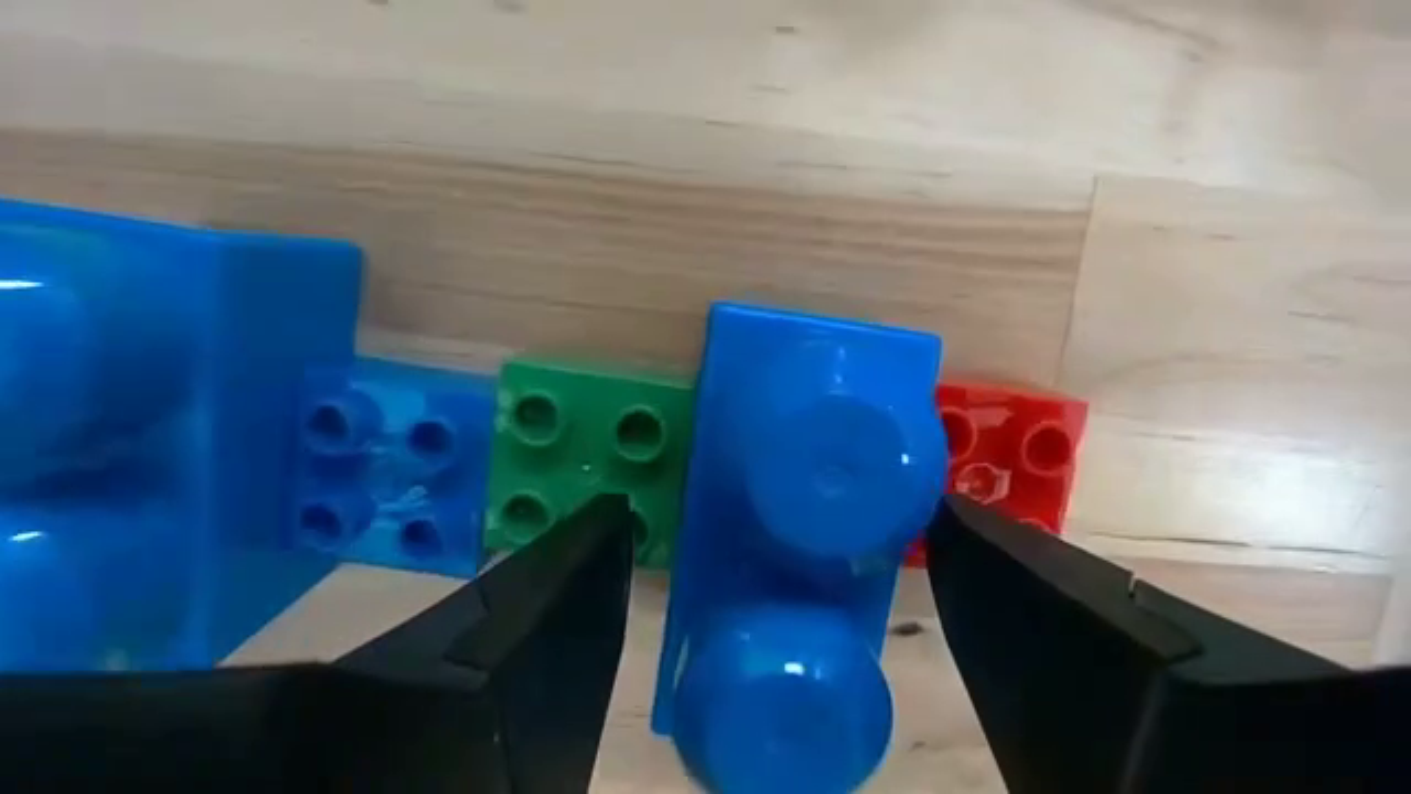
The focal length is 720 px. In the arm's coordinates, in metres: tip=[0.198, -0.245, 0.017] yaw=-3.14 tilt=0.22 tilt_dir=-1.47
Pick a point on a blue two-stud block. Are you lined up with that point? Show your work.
Blue two-stud block: at (808, 519)
Where the gripper would land: (788, 522)
Error right in the picture ≈ 0.000 m
Error up in the picture ≈ 0.008 m
Picture right, in the arm's axes = (cos(yaw), sin(yaw)) = (cos(-3.14), sin(-3.14)) = (-1.000, -0.002)
Picture up, in the arm's axes = (-sin(yaw), cos(yaw)) = (0.002, -1.000)
Move = error right × picture right + error up × picture up = 0.000 × (-1.000, -0.002) + 0.008 × (0.002, -1.000) = (0.000, -0.008) m
Goal = tip + move = (0.198, -0.245) + (0.000, -0.008) = (0.198, -0.253) m
Length of the move = √(0.000² + (-0.008)²) = 0.008 m
Lined up (within 0.02 m)? 0.008 < 0.02, so yes
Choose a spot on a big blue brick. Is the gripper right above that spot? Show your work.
Big blue brick: at (155, 462)
Where the gripper would land: (788, 522)
Error right in the picture ≈ -0.084 m
Error up in the picture ≈ 0.012 m
Picture right, in the arm's axes = (cos(yaw), sin(yaw)) = (cos(-3.14), sin(-3.14)) = (-1.000, -0.002)
Picture up, in the arm's axes = (-sin(yaw), cos(yaw)) = (0.002, -1.000)
Move = error right × picture right + error up × picture up = -0.084 × (-1.000, -0.002) + 0.012 × (0.002, -1.000) = (0.084, -0.012) m
Goal = tip + move = (0.198, -0.245) + (0.084, -0.012) = (0.282, -0.257) m
Length of the move = √(0.084² + (-0.012)²) = 0.085 m
Lined up (within 0.02 m)? 0.085 ≥ 0.02, so no
